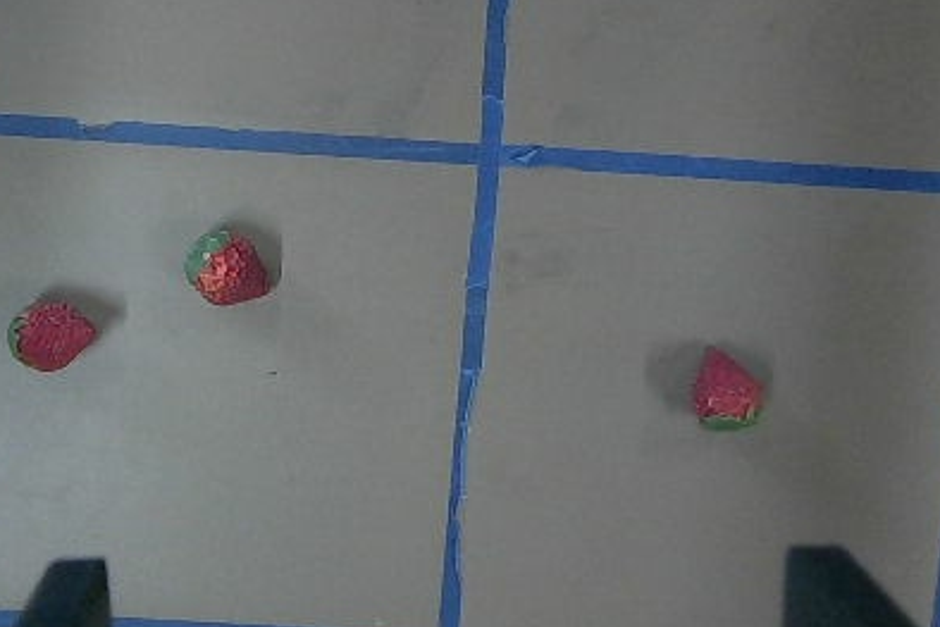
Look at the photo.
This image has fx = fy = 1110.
0.016m wide hole, the red strawberry @ (726, 392) pass or not
No
